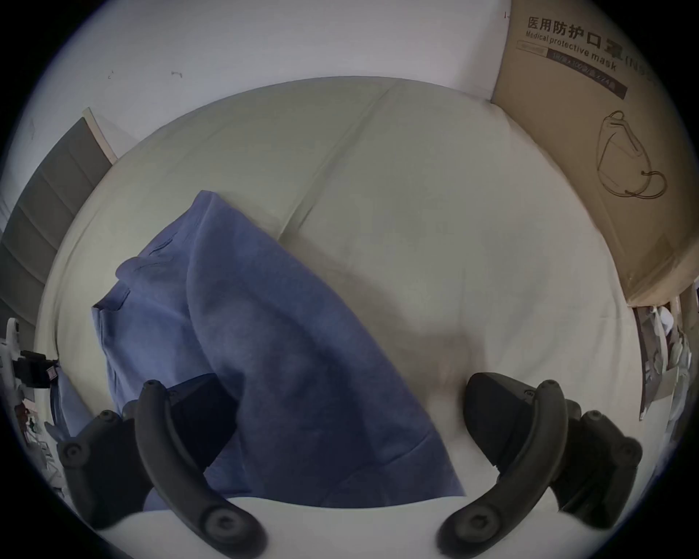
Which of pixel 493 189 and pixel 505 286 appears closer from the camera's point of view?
pixel 505 286

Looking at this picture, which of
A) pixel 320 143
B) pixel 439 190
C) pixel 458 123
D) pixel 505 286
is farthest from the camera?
pixel 458 123

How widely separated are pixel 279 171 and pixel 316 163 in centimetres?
2.8

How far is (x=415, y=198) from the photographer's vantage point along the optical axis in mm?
115

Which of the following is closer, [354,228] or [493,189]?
[354,228]

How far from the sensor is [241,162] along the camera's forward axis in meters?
0.14

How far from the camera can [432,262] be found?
0.311 feet

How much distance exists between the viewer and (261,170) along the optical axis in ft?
0.44

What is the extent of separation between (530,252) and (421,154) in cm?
11.0

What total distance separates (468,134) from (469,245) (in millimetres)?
181

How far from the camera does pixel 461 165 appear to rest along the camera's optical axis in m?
0.14

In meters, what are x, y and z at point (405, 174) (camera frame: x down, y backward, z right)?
(-0.071, -0.126, 0.038)

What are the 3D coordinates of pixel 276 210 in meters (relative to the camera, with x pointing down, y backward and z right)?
(-0.041, -0.112, -0.042)

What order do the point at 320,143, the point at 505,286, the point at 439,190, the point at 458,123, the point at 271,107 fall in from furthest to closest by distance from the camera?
the point at 271,107 > the point at 458,123 > the point at 320,143 > the point at 439,190 > the point at 505,286

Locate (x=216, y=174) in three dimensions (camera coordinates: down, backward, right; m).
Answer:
(-0.089, -0.137, -0.113)

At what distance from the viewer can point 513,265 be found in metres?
0.09

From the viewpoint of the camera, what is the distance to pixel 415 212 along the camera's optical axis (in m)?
0.11

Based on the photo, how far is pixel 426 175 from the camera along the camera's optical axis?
0.13 m

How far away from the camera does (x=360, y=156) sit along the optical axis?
13.8 cm

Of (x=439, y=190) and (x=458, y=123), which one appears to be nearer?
(x=439, y=190)

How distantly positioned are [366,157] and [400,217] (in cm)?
6.5

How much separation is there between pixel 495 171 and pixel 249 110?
35.6cm

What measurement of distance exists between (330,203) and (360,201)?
0.056ft
